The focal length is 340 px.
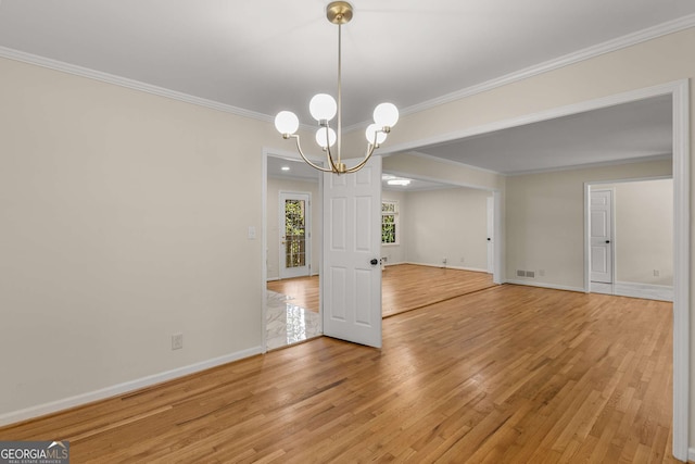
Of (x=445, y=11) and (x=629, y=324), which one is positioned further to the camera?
(x=629, y=324)

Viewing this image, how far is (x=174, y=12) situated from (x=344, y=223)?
2.55 metres

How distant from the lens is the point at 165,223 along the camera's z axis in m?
3.06

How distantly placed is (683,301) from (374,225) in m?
2.49

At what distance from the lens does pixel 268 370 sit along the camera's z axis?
327 centimetres

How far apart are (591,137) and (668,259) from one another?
4562 millimetres

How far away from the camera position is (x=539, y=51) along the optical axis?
94.3 inches

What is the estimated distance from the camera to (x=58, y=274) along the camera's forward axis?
101 inches

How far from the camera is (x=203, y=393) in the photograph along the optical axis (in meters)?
2.81

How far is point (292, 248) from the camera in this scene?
8781 millimetres

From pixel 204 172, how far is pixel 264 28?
5.31 feet

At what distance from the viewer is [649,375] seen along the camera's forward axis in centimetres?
311

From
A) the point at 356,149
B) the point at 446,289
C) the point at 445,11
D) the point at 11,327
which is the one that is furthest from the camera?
the point at 446,289

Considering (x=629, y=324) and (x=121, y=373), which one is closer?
(x=121, y=373)

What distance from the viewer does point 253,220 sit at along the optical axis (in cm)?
364

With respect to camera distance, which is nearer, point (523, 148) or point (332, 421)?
point (332, 421)

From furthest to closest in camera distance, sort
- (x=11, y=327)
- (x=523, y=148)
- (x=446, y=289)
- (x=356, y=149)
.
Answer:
(x=446, y=289) > (x=523, y=148) > (x=356, y=149) > (x=11, y=327)

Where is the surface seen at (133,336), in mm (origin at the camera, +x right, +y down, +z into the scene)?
(-1834, 891, 2885)

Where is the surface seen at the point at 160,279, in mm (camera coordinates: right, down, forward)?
(-1685, 430, 3035)

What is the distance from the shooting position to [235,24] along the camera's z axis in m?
2.06

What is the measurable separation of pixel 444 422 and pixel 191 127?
3292 millimetres

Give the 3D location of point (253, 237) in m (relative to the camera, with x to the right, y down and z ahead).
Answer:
(-1.02, 0.06, 3.65)

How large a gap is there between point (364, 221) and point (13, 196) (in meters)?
2.94
